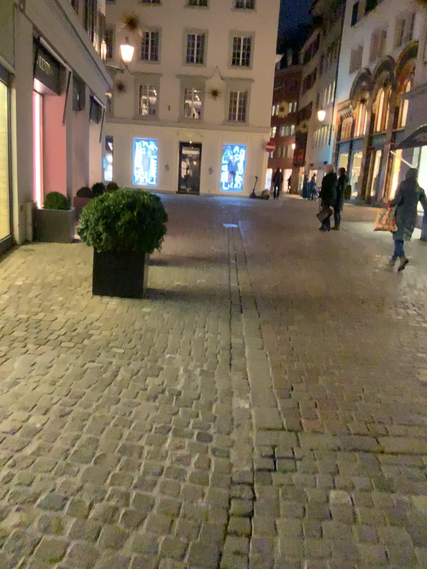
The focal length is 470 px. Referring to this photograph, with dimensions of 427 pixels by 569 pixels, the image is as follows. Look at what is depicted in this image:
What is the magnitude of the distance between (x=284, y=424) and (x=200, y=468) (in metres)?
0.63

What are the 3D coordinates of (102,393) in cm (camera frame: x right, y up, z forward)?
(-63, -66, 270)

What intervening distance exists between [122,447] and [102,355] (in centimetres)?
111

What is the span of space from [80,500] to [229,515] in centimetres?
58

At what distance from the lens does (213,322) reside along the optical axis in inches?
166

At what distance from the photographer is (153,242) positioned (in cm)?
473

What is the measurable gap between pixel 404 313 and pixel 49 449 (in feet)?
12.3

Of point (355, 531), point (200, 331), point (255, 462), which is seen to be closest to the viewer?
point (355, 531)

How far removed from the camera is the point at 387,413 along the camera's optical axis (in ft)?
8.98

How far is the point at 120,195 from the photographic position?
4.49m

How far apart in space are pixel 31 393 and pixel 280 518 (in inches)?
58.8

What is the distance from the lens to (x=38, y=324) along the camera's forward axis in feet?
12.1

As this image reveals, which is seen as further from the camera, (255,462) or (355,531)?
(255,462)

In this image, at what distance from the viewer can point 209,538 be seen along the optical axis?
1.74 meters

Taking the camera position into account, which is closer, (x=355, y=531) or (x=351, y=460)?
(x=355, y=531)

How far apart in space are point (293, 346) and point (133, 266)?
70.1 inches

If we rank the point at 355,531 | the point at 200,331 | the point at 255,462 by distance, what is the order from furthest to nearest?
the point at 200,331 → the point at 255,462 → the point at 355,531

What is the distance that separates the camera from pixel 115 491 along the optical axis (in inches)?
75.3

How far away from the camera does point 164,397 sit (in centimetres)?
274

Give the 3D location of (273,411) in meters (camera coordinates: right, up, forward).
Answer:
(0.35, -0.76, 2.71)

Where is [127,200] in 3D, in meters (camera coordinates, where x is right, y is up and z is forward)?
(-0.81, 0.74, 4.46)

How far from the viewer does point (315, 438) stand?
2.45 meters
